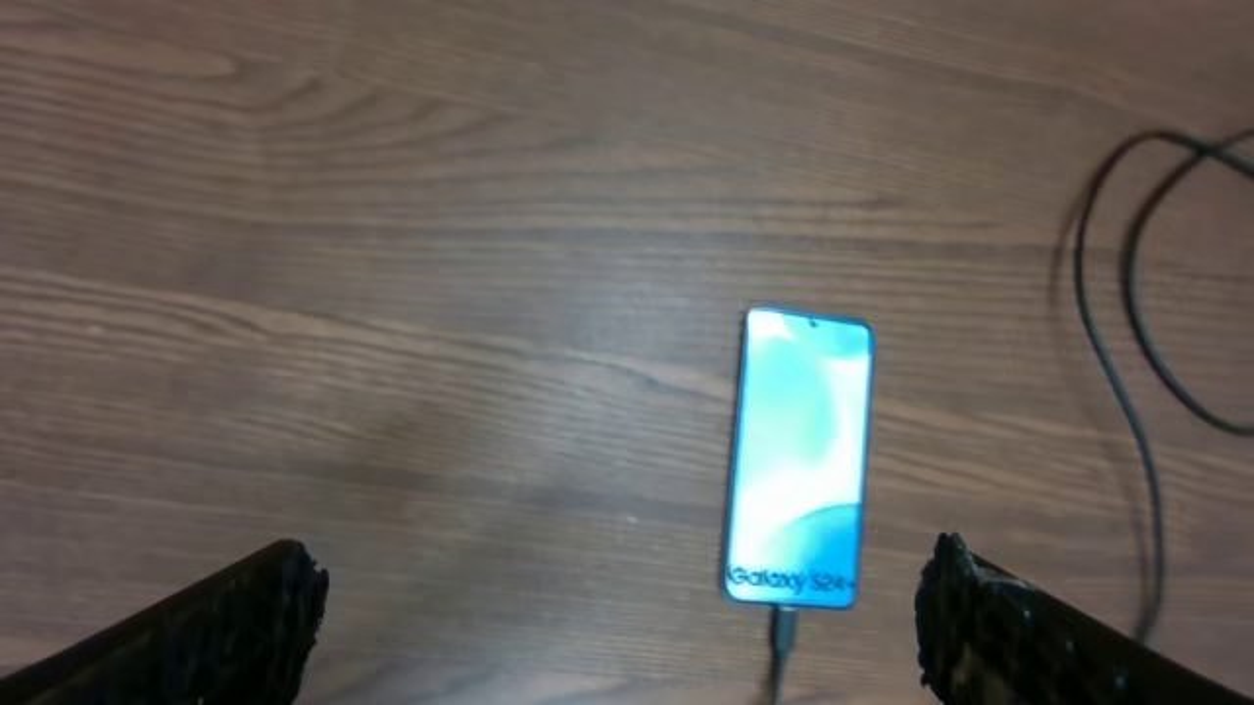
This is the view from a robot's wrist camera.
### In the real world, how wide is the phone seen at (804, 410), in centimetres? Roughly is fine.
8 centimetres

